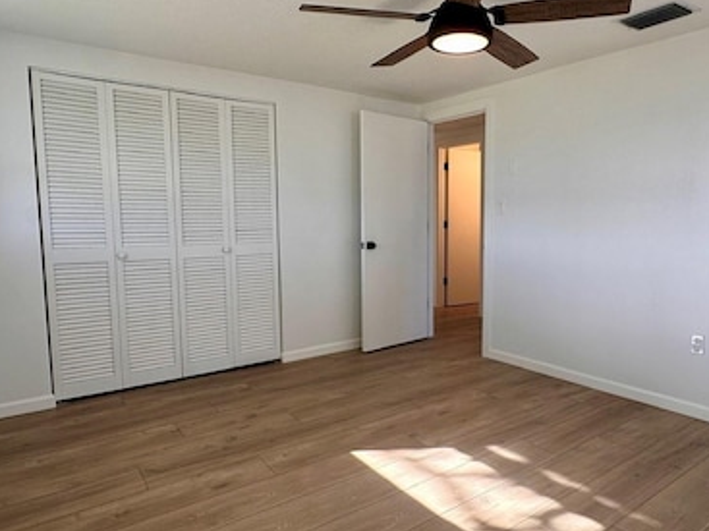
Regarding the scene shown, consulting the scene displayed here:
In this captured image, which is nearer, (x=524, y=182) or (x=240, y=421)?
(x=240, y=421)

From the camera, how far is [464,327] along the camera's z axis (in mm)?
5328

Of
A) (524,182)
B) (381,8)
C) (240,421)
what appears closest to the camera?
(381,8)

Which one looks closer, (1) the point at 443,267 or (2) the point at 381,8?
(2) the point at 381,8

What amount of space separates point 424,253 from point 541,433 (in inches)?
92.7

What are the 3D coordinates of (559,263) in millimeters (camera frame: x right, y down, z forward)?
(1578, -15, 3559)

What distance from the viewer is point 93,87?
3.39m

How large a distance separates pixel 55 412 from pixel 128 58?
2.34 metres

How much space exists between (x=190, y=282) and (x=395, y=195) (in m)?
1.90

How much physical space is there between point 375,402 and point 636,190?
7.29 ft

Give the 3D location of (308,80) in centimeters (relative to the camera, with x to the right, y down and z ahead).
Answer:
(-34, -150, 401)

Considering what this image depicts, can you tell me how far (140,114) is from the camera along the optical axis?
3547 millimetres

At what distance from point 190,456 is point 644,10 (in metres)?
3.31

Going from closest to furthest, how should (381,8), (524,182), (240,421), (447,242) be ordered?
1. (381,8)
2. (240,421)
3. (524,182)
4. (447,242)

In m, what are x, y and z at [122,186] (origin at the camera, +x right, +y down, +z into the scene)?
(-1.53, -0.54, 3.53)

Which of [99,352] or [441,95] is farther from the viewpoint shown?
[441,95]

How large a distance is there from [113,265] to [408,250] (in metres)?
2.42

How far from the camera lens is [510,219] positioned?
153 inches

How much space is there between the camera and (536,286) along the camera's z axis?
12.3 feet

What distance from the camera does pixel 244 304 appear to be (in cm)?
405

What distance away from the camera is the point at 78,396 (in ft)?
11.5

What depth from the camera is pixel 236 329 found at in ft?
13.2

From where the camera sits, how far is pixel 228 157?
388cm
